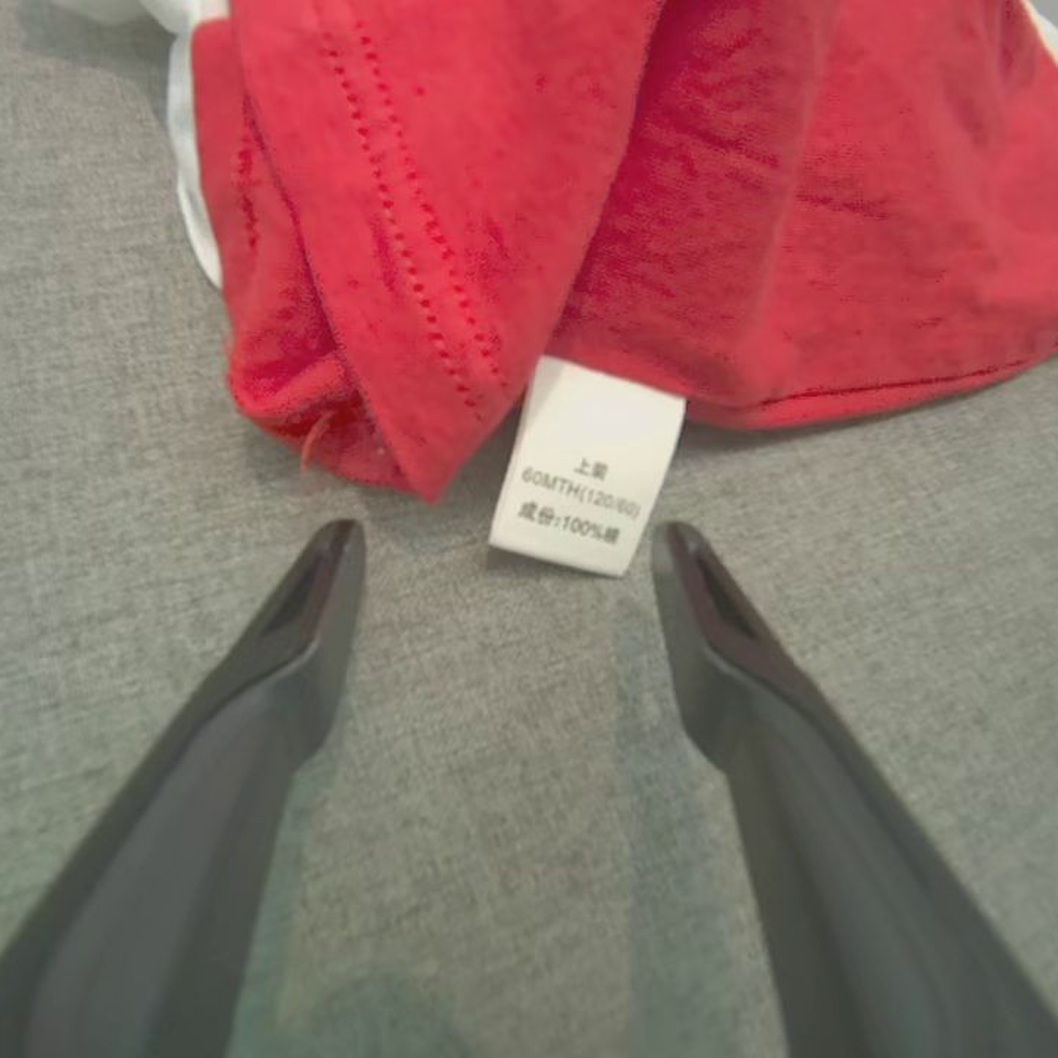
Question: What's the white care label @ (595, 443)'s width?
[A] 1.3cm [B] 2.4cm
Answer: B

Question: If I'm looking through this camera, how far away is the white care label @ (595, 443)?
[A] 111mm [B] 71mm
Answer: A

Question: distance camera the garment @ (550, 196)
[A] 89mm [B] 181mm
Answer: A

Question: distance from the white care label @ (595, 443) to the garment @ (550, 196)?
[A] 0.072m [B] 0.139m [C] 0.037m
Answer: C

